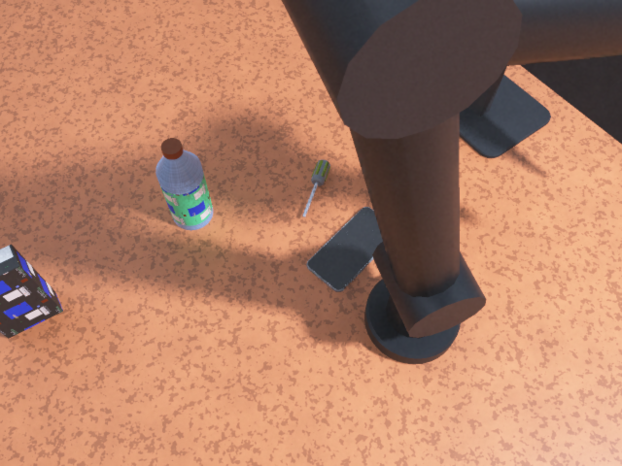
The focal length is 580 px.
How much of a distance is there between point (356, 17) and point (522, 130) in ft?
2.835

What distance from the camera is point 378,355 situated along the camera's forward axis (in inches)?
34.23

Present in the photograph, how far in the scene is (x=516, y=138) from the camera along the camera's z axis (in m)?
1.060

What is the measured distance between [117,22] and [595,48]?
3.536ft

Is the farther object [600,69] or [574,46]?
[600,69]

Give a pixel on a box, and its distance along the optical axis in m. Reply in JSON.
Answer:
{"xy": [5, 291], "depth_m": 0.785}

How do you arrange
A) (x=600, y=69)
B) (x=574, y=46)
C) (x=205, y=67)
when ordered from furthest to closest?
(x=205, y=67) > (x=600, y=69) > (x=574, y=46)

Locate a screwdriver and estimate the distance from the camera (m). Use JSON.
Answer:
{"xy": [318, 180], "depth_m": 0.999}

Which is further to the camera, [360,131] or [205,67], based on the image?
[205,67]

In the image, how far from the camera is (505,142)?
105.5 centimetres

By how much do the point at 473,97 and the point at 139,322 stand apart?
687mm

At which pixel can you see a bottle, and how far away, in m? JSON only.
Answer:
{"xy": [184, 185], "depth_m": 0.863}

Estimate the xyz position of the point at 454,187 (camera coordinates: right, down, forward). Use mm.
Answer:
(122, -39, 503)

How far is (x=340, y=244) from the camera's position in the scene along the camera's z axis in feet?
3.126

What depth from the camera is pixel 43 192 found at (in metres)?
1.010

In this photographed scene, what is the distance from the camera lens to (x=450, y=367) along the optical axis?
86.2 centimetres

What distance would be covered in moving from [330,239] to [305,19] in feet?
2.118

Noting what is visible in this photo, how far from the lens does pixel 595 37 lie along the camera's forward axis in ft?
1.225

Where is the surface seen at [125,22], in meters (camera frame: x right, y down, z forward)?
(-0.393, -0.447, 1.223)

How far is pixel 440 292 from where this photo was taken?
0.701m

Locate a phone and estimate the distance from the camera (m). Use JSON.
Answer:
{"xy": [347, 251], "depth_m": 0.946}
